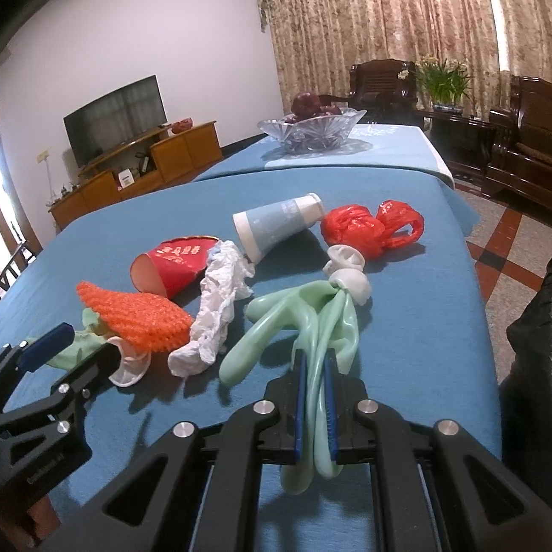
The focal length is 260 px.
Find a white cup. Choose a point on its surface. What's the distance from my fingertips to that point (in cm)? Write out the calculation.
Where the fingertips would meet: pixel (316, 361), depth ≈ 12.9 cm
White cup: pixel (263, 226), depth ≈ 21.2 cm
Forward = object depth - fingertip depth = 21.2 - 12.9 = 8.3 cm
Right of the fingertips ≈ -4.4 cm
Down from the fingertips ≈ -8.9 cm
Distance = √(forward² + right² + down²) = √(8.3² + (-4.4)² + (-8.9)²) = 12.9 cm
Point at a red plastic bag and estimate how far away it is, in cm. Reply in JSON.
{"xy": [350, 225], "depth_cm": 21.1}
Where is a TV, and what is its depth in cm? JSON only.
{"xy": [133, 119], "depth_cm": 185.5}
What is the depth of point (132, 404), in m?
0.15
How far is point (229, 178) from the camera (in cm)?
48.8
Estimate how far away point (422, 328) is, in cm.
16.9
